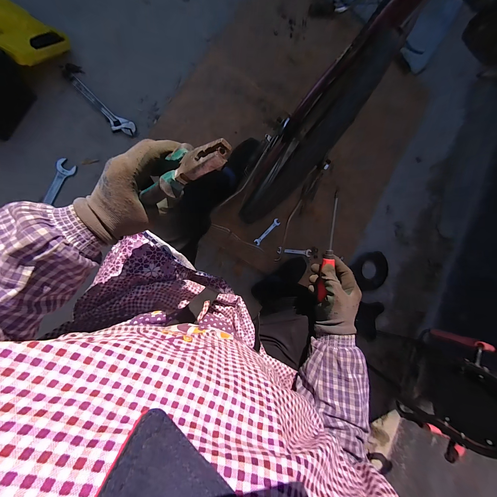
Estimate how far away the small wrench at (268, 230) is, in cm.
94.3
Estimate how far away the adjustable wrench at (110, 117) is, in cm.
82.0
